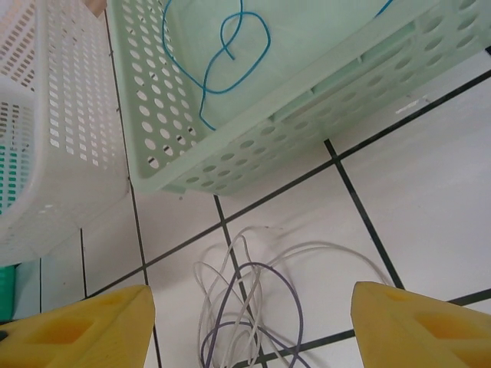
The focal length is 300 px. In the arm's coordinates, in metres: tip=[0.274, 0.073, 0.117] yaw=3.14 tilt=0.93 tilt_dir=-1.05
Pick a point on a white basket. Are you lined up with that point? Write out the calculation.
White basket: at (62, 149)
Where the gripper would land, going straight down: (355, 289)
Offset right in the picture ~ -0.191 m
Offset up in the picture ~ 0.110 m
Picture right, in the arm's axes = (cos(yaw), sin(yaw)) = (cos(3.14), sin(3.14)) = (-1.000, 0.002)
Picture up, in the arm's axes = (-sin(yaw), cos(yaw)) = (-0.002, -1.000)
Move = offset right * picture right + offset up * picture up = -0.191 * (-1.000, 0.002) + 0.110 * (-0.002, -1.000) = (0.191, -0.110) m
Target = tip + move = (0.274, 0.073) + (0.191, -0.110) = (0.465, -0.037) m
Length of the move = sqrt(0.191**2 + (-0.110)**2) = 0.220 m
Lined up (within 0.02 m)? 0.220 >= 0.02, so no
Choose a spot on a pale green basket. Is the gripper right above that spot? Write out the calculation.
Pale green basket: at (336, 63)
Where the gripper would land, going straight down: (355, 289)
Offset right in the picture ~ 0.028 m (as if seen from straight overhead; perspective puts the point's pixel left of the landing spot)
Offset up in the picture ~ 0.090 m
Picture right, in the arm's axes = (cos(yaw), sin(yaw)) = (cos(3.14), sin(3.14)) = (-1.000, 0.002)
Picture up, in the arm's axes = (-sin(yaw), cos(yaw)) = (-0.002, -1.000)
Move = offset right * picture right + offset up * picture up = 0.028 * (-1.000, 0.002) + 0.090 * (-0.002, -1.000) = (-0.028, -0.090) m
Target = tip + move = (0.274, 0.073) + (-0.028, -0.090) = (0.246, -0.017) m
Length of the move = sqrt((-0.028)**2 + (-0.090)**2) = 0.094 m
Lined up (within 0.02 m)? 0.094 >= 0.02, so no
